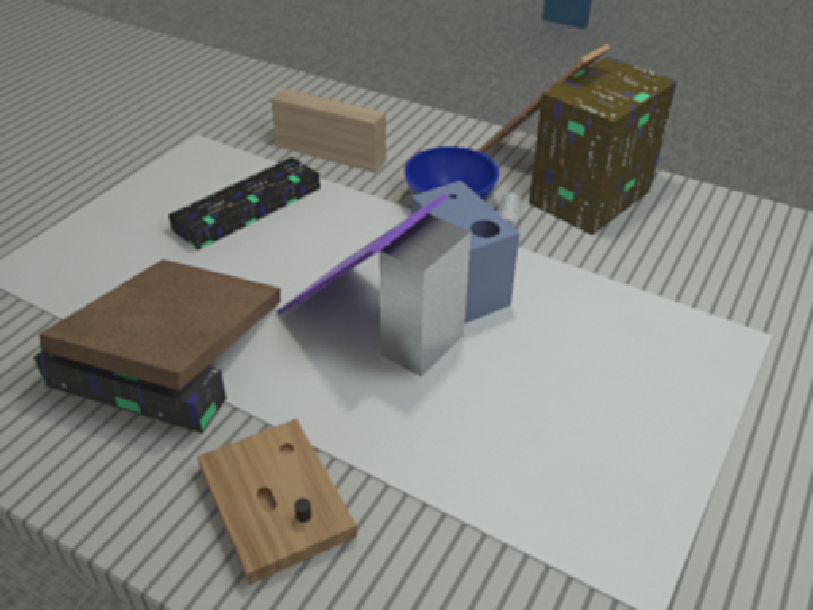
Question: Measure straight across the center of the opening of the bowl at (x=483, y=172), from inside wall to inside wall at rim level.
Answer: 3.3 inches.

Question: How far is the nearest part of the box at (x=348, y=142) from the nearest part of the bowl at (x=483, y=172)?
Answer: 1.9 inches.

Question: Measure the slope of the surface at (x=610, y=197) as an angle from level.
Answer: 90°.

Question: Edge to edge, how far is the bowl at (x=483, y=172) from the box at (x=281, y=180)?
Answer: 3.5 inches.

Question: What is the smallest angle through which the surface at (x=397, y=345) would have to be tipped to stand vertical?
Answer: 0°.

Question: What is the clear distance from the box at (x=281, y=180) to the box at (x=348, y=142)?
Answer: 1.5 inches.

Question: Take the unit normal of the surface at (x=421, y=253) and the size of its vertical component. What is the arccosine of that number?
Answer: 0°.

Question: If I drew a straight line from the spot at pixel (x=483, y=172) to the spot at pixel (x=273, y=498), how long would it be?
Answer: 16.2 inches.

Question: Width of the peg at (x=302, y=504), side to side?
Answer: 0.4 inches.

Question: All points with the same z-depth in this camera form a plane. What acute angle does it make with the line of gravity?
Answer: 42°.

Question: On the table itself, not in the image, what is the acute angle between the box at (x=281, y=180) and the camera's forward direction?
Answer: 45°.

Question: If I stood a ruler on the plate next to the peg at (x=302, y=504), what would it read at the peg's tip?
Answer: 0.5 inches.

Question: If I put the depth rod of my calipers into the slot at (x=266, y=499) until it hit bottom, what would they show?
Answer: 0.3 inches.

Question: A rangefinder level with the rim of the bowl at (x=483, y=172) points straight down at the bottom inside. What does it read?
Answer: 1.2 inches.

